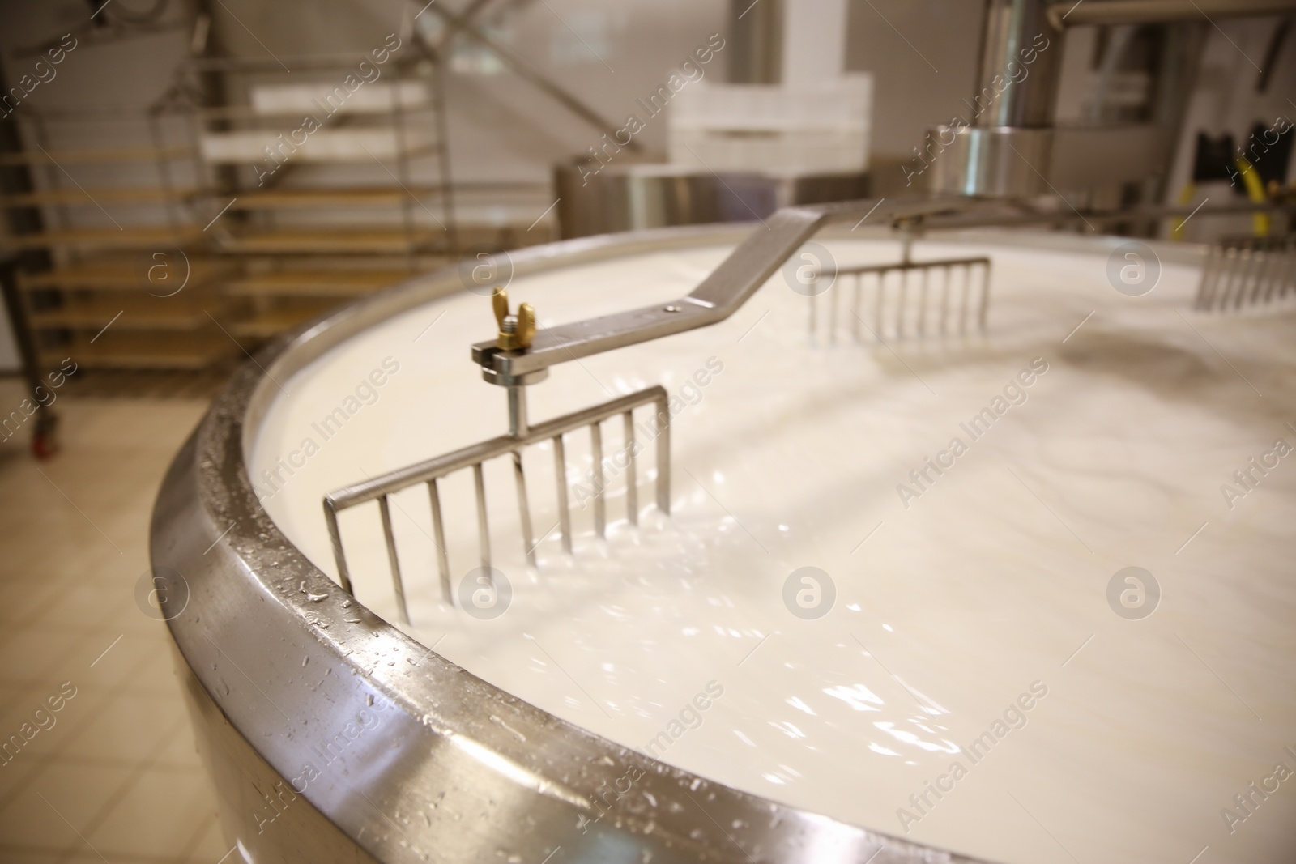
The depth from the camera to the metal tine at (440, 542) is 90.1 cm.
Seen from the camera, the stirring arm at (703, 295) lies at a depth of 105.7 cm.
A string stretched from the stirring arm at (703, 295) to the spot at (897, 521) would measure 31.7 cm.
